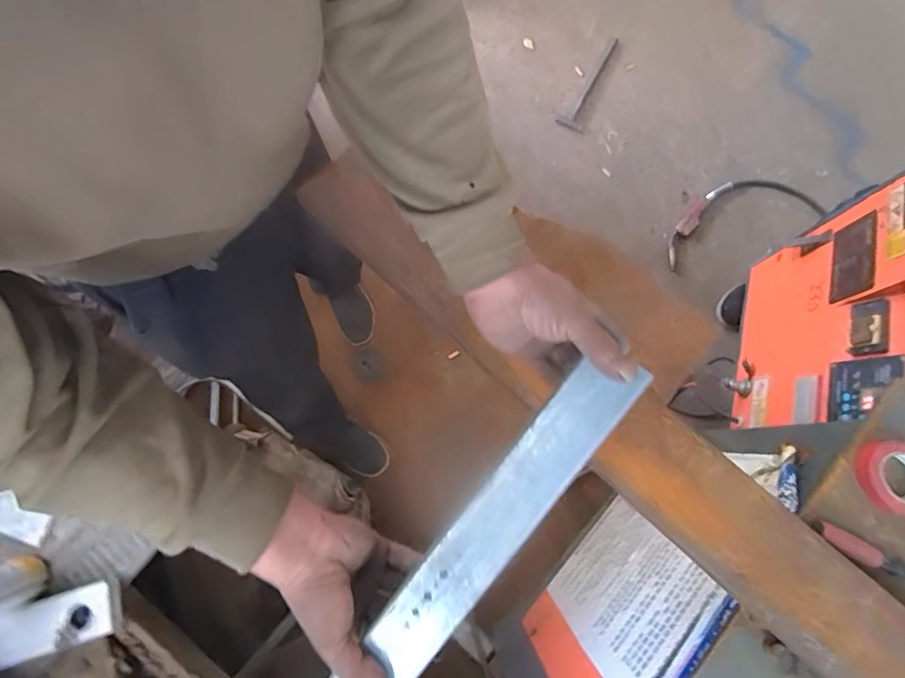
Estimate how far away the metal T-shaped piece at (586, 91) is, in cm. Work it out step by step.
Endpoints: (613, 38), (572, 132)
Real size ≈ 34.2 cm
Apparent size = √((613 − 572)² + (132 − 38)²) = 103 px
Focal length ≈ 480 px
Depth = focal length × real size / apparent size = 480 × 34.2 / 103 = 159.4 cm
